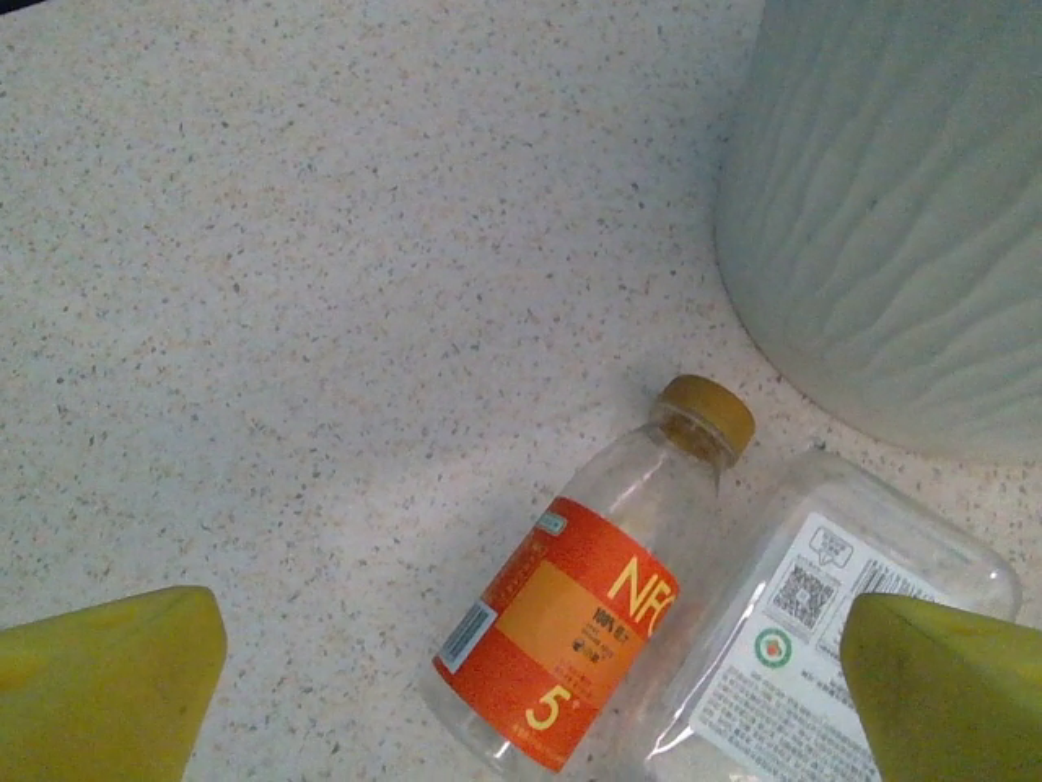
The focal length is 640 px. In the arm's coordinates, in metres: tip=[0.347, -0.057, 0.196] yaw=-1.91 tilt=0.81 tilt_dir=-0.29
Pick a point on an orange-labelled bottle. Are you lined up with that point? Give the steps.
Orange-labelled bottle: at (595, 611)
Where the gripper would land, going straight down: (552, 616)
Offset right in the image ≈ 0.014 m
Offset up in the image ≈ 0.002 m
Image right, in the arm's axes = (cos(yaw), sin(yaw)) = (cos(-1.91), sin(-1.91)) = (-0.333, -0.943)
Image up, in the arm's axes = (-sin(yaw), cos(yaw)) = (0.943, -0.333)
Move = offset right × image right + offset up × image up = 0.014 × (-0.333, -0.943) + 0.002 × (0.943, -0.333) = (-0.003, -0.014) m
New position = tip + move = (0.347, -0.057) + (-0.003, -0.014) = (0.344, -0.071) m
Length of the move = √((-0.003)² + (-0.014)²) = 0.014 m
Lined up (within 0.02 m)? 0.014 < 0.02, so yes
